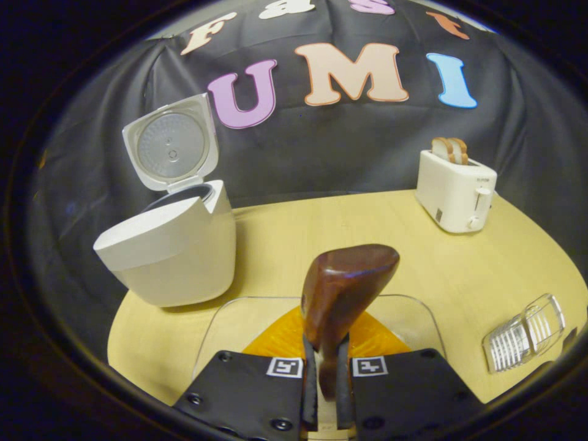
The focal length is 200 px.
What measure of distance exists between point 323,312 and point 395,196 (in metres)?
0.569

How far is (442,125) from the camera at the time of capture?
0.468 meters

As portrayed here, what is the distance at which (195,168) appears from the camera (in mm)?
404

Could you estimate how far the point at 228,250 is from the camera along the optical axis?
0.297 meters

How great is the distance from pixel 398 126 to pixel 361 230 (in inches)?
17.66

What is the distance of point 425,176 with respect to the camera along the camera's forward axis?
422 mm

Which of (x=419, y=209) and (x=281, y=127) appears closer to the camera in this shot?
(x=419, y=209)

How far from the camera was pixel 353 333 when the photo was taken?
0.299 ft

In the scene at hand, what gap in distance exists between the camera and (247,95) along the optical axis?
55.6 centimetres

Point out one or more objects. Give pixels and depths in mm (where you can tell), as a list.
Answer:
- clear ribbed chopstick holder [525,334]
- clear dish [222,324]
- dark wooden spoon [346,285]: 61 mm
- table [363,233]: 418 mm
- white toaster [455,190]: 296 mm
- rice cooker [170,248]: 195 mm

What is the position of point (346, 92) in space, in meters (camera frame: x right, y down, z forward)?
(0.148, -0.481, 0.503)

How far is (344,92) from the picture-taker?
0.505 meters

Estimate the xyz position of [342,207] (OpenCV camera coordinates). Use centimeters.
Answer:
(13.1, -4.0, 53.0)

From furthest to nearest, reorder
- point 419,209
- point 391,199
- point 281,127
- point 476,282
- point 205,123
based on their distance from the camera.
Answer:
point 281,127 > point 391,199 > point 419,209 > point 205,123 > point 476,282

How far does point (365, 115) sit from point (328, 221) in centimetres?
42.9

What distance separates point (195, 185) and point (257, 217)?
216mm

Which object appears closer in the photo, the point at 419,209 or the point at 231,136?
the point at 419,209

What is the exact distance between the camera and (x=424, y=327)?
192 mm
